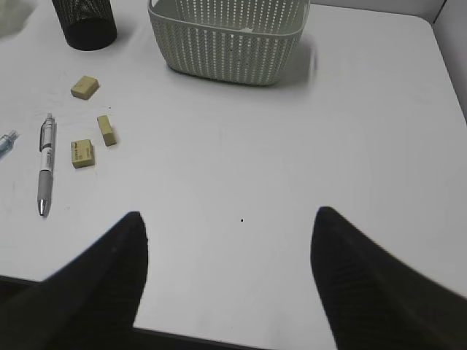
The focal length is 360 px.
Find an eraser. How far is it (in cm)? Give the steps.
Position in the image: (82, 153)
Edge pixels: (82, 140), (83, 167)
Apparent span = sqrt((83 - 82)^2 + (167 - 140)^2) = 27 px
Actual span: about 3.2 cm
Depth = focal length * actual span / apparent span = 360 * 3.2 / 27 = 42.7 cm
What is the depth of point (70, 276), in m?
0.079
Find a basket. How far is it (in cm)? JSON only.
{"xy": [230, 40], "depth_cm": 44.2}
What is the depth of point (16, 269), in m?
0.335
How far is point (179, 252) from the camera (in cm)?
35.2
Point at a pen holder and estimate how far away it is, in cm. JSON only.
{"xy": [84, 22], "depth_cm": 51.2}
